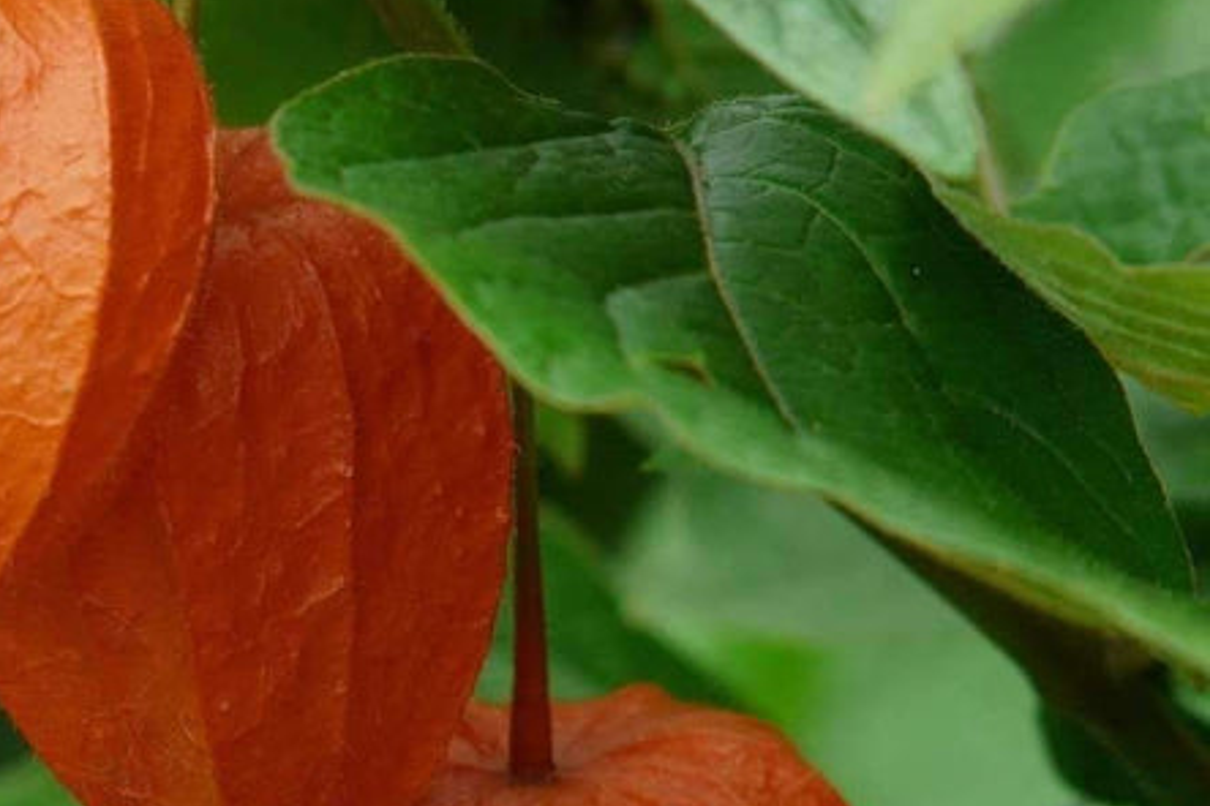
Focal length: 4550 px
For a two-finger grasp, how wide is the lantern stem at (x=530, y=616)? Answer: about 0.2 cm
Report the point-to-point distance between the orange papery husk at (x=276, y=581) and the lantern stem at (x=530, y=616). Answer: about 4.3 cm
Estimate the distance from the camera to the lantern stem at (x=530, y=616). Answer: about 31.3 cm
